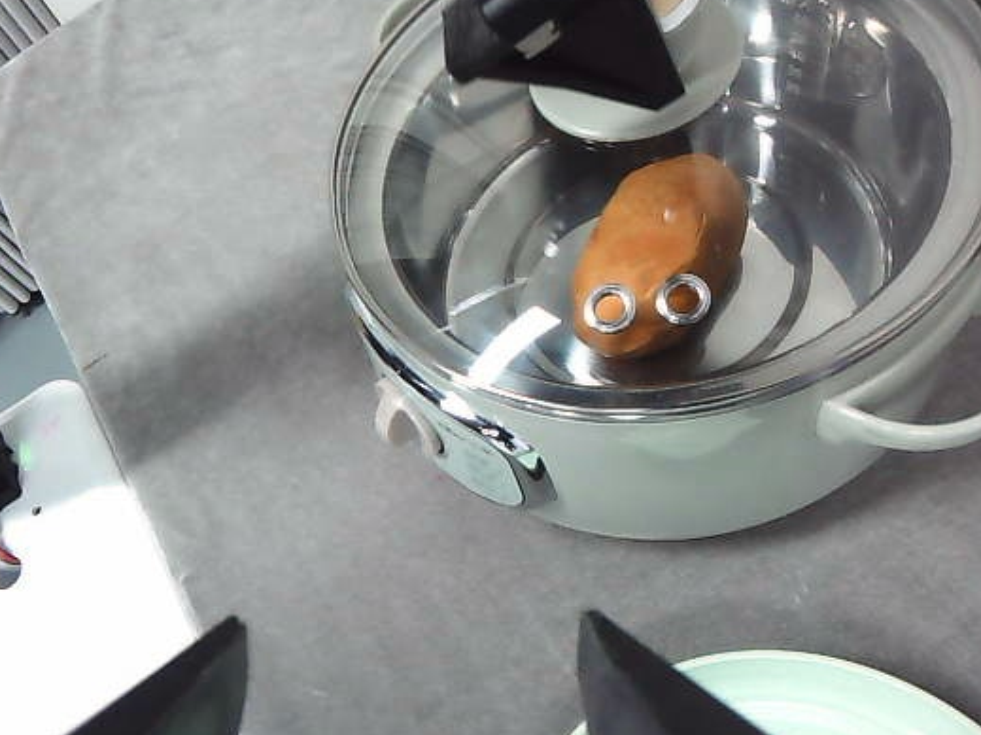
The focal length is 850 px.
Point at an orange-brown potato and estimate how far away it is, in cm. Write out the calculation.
Location: (662, 252)
Edges: (600, 356), (723, 161)
Apparent size = √((723 − 600)² + (356 − 161)²) = 231 px
Physical size ≈ 9.2 cm
Distance = focal length × physical size / apparent size = 850 × 9.2 / 231 = 33.9 cm
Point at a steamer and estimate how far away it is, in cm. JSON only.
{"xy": [677, 348], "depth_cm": 36.8}
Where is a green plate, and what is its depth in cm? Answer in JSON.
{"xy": [862, 730], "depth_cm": 32.6}
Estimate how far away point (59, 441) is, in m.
0.512
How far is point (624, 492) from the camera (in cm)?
31.5
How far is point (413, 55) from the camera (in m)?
0.373
